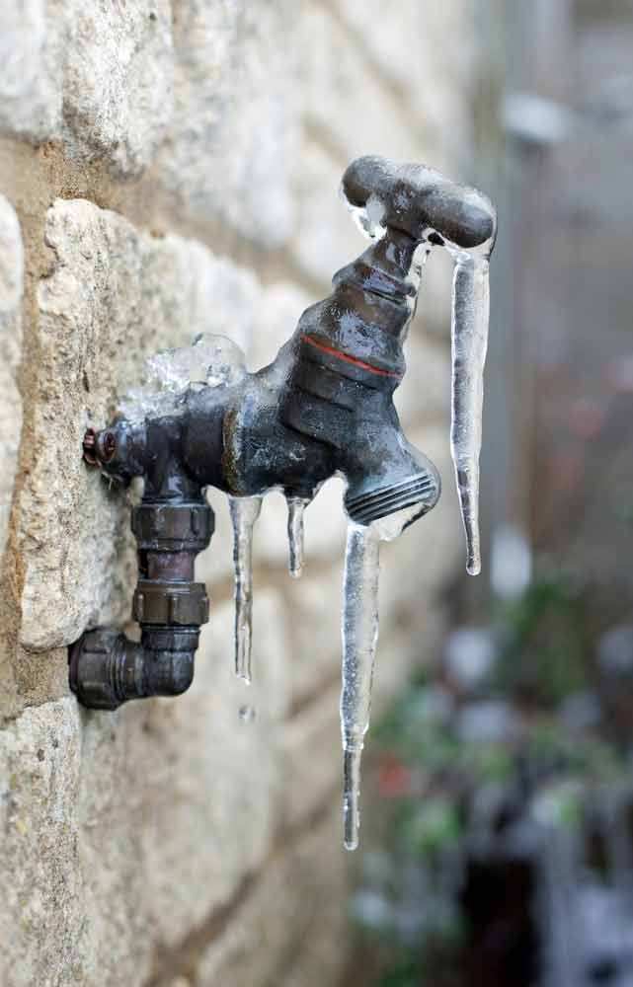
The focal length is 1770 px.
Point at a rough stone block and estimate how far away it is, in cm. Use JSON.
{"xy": [84, 390], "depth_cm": 53.2}
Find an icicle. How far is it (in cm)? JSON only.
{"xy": [361, 652], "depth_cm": 55.9}
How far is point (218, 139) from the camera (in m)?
0.659
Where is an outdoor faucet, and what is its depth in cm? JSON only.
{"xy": [297, 433], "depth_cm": 53.5}
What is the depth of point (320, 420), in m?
0.530
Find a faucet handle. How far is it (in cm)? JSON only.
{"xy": [420, 202], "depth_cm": 51.2}
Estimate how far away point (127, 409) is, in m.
0.563
